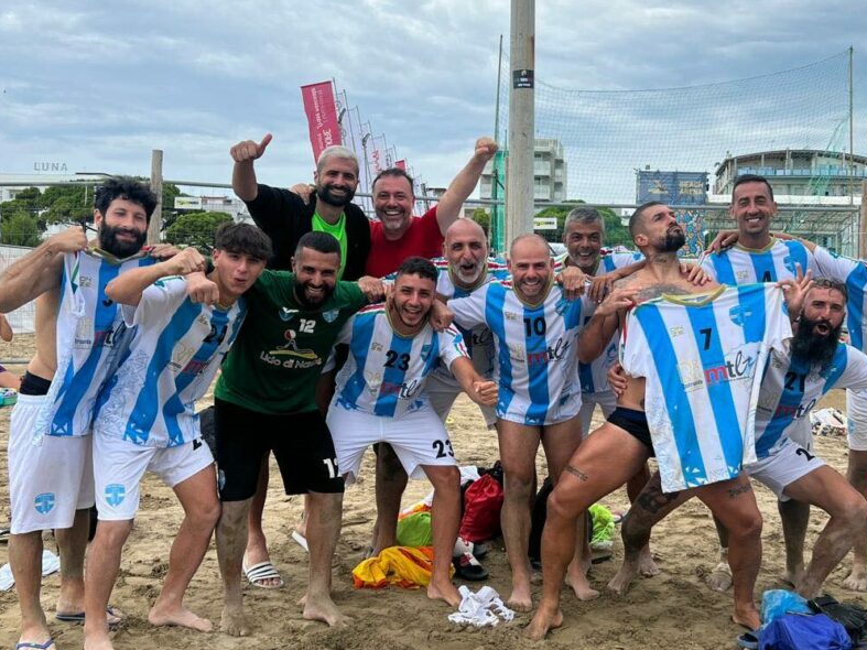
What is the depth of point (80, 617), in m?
4.465
